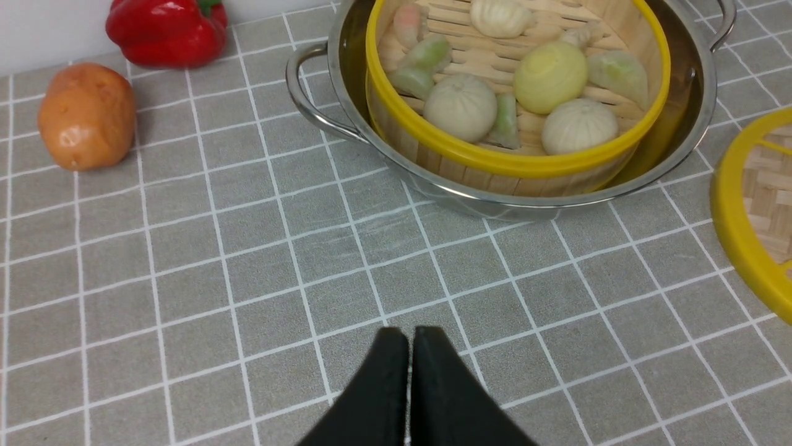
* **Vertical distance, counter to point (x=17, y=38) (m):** 0.023
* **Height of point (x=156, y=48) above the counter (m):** 0.029
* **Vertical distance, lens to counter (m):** 0.355
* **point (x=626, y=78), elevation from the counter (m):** 0.057
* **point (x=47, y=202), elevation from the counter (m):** 0.000
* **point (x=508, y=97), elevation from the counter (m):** 0.049
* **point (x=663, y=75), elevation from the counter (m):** 0.071
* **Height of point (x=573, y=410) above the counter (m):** 0.000
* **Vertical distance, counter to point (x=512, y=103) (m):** 0.049
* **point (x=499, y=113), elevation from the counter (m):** 0.050
